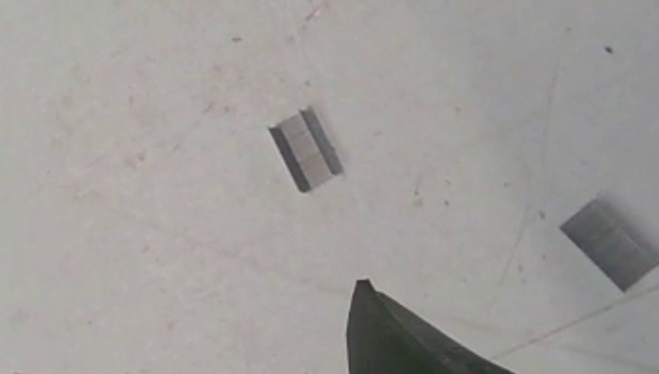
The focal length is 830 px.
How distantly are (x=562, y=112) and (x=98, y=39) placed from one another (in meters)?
0.169

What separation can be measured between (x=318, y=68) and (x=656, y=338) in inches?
5.27

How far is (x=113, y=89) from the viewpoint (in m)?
0.311

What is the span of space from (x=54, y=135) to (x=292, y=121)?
0.320 feet

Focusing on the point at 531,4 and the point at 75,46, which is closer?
the point at 531,4

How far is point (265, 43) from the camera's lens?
0.298m

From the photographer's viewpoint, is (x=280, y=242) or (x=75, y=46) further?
(x=75, y=46)

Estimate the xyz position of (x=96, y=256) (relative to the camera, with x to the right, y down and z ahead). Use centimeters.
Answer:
(-9.0, 2.6, 30.7)

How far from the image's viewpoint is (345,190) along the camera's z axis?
0.941ft

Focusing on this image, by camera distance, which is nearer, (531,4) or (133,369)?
(531,4)

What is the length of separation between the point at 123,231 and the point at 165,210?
0.019 metres

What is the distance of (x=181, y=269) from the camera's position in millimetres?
298

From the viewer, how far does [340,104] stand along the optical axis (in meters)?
0.290

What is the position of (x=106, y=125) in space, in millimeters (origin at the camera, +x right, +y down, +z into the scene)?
(-86, -24, 311)

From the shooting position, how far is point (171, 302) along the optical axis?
0.979 feet

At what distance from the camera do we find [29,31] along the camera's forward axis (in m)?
0.323

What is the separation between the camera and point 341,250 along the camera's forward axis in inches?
11.23

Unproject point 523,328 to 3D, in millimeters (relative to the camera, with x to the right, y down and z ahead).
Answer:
(58, 44, 270)

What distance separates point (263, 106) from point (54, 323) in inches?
4.61

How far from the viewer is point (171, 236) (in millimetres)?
301

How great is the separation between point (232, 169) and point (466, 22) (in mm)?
92
